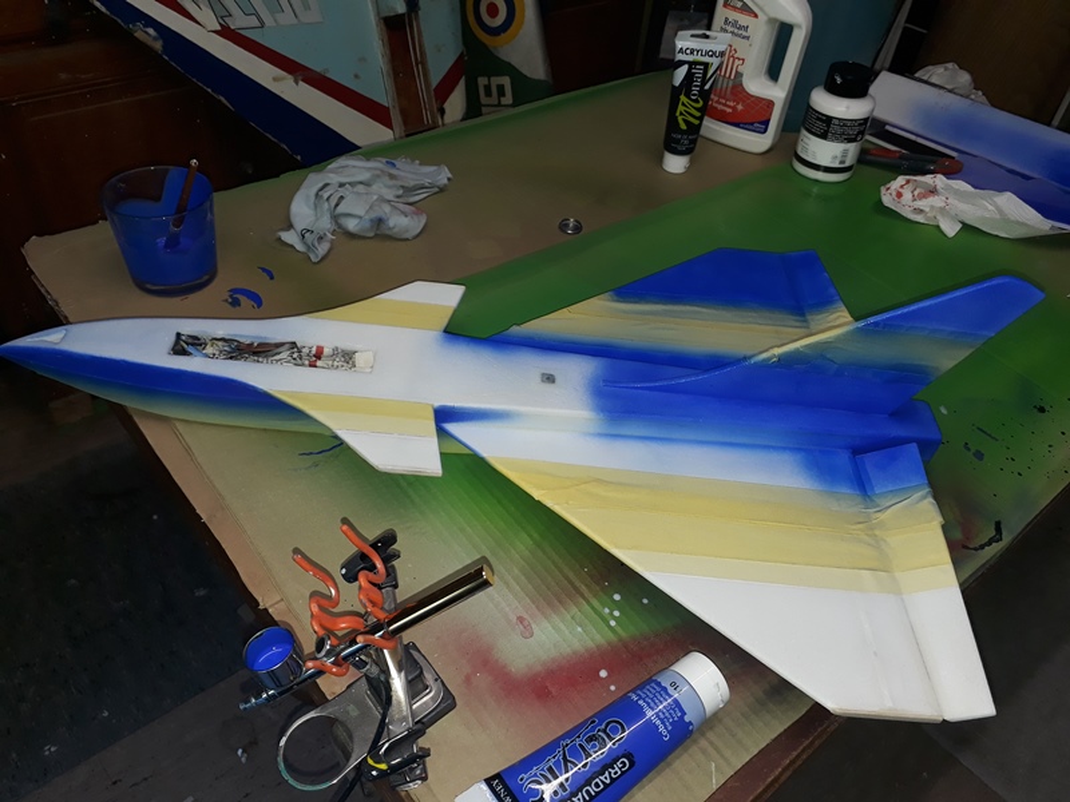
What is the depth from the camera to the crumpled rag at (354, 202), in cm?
80.4
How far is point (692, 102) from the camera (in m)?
0.903
